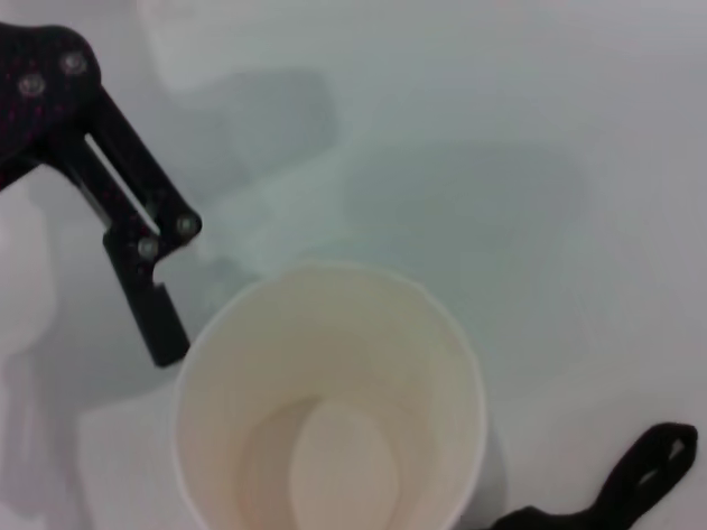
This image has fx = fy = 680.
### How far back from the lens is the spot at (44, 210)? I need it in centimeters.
28.2

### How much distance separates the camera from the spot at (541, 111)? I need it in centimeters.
32.5

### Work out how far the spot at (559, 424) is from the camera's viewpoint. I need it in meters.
0.251

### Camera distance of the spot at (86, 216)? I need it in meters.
0.281

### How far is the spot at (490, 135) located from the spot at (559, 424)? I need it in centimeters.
13.6

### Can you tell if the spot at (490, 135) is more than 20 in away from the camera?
no

